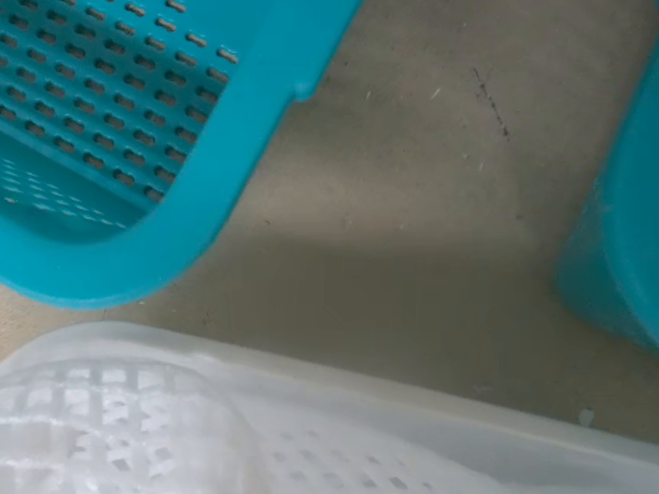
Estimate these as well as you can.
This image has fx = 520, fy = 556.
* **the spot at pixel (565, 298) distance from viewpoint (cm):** 21.2
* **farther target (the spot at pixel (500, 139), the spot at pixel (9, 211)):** spot at pixel (500, 139)
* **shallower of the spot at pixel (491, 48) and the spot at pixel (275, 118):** spot at pixel (275, 118)
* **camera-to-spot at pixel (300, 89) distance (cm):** 11.4
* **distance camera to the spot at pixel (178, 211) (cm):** 10.5
